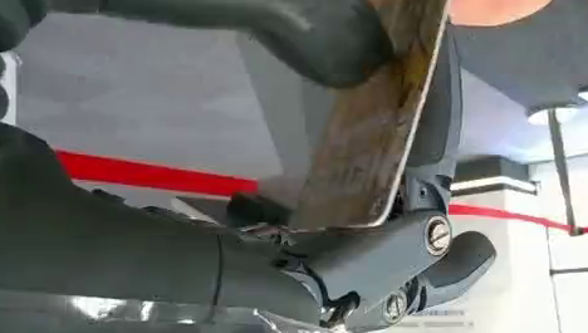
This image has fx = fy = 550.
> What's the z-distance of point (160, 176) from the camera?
around 4.2 feet
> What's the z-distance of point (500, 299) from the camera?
around 17.4 feet
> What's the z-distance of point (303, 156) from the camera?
around 3.8 feet
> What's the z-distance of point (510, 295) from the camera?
around 17.1 feet
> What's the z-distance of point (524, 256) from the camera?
around 17.1 feet
